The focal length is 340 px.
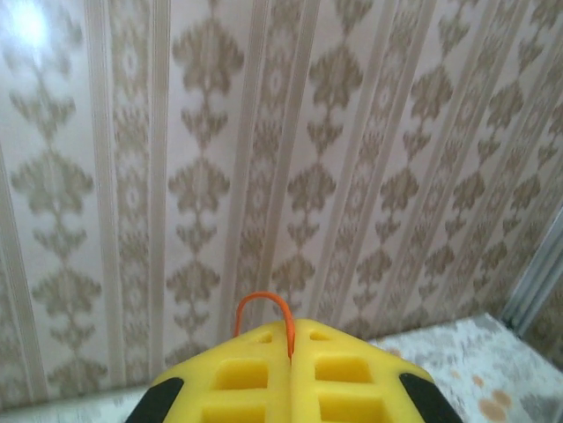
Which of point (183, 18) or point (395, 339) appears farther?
point (395, 339)

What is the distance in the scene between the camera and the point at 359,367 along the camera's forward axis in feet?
0.230

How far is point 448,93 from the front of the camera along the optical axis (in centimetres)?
44.7

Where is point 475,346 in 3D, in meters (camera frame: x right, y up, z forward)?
(0.373, -0.260, 0.651)

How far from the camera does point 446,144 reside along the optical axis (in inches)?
19.11

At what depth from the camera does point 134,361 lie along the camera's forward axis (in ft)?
1.537

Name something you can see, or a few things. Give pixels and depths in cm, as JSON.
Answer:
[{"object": "patterned wall", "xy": [263, 132], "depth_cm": 38.6}]

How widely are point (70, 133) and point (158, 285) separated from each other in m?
0.203

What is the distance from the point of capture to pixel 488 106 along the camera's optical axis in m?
0.479

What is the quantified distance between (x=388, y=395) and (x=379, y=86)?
407 millimetres

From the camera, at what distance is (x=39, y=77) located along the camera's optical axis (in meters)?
0.296

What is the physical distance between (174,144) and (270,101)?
0.112 metres

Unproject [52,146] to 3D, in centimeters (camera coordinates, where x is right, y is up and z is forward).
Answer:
(-21.6, 6.1, 32.2)

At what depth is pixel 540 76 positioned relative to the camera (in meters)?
0.486

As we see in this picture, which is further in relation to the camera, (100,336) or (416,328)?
(416,328)

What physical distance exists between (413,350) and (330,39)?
0.538 m

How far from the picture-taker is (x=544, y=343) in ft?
2.360

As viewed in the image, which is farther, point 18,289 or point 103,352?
point 103,352
